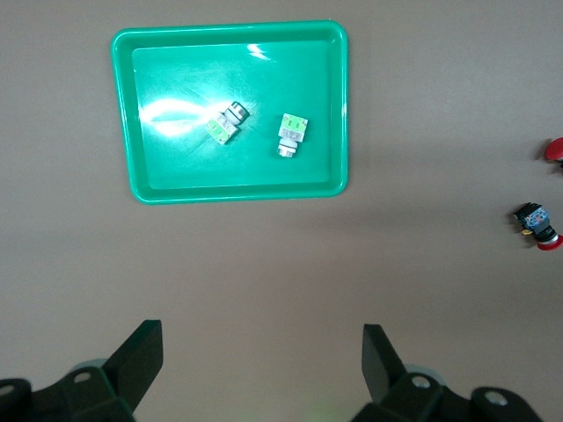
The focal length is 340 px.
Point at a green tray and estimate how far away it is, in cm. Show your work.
Pixel: (179, 75)
Endpoints: (121, 117), (346, 107)
Size in the image = sqrt((346 - 121)^2 + (117 - 107)^2) = 225 px
Real size: about 33.4 cm
Depth = focal length * real size / size in the image = 340 * 33.4 / 225 = 50.5 cm
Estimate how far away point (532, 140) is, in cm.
54.7
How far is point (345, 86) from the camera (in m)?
0.497
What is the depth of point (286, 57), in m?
0.508
